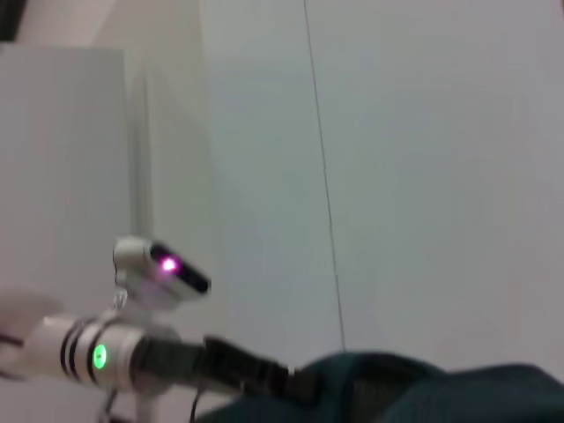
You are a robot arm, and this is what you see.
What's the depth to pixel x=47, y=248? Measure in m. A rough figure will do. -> 1.33 m
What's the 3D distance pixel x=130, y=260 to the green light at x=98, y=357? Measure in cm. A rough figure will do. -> 8 cm
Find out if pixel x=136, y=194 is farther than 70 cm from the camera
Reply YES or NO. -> YES
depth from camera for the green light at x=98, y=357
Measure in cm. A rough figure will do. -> 40 cm
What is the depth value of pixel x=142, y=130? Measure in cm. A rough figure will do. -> 147 cm
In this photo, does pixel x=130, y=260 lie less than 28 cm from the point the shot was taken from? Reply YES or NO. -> NO
